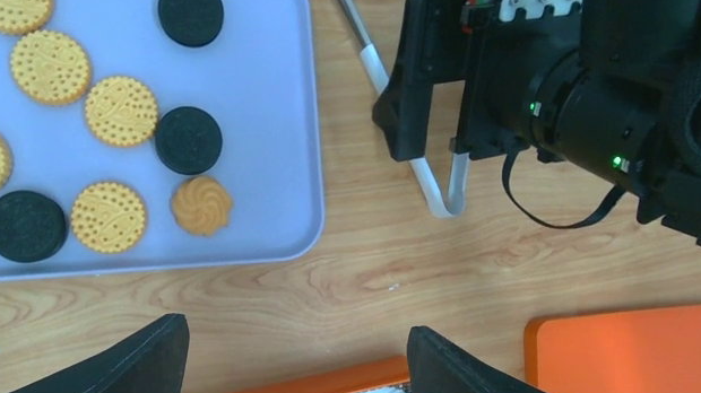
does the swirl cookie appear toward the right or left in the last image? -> left
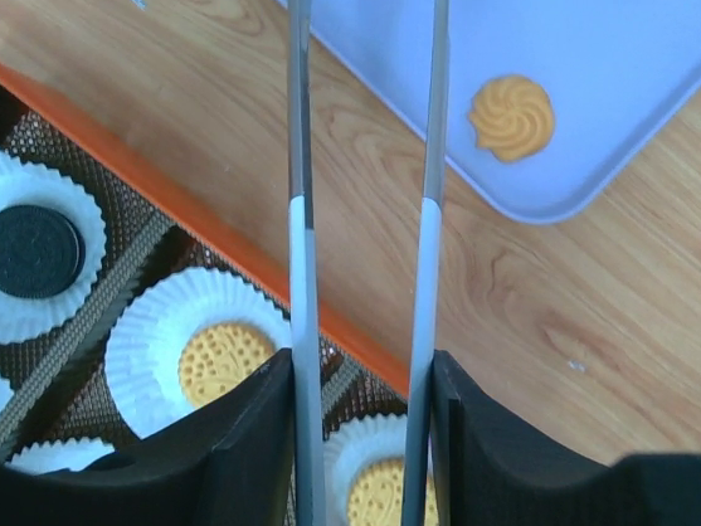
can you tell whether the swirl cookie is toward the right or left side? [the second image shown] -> right
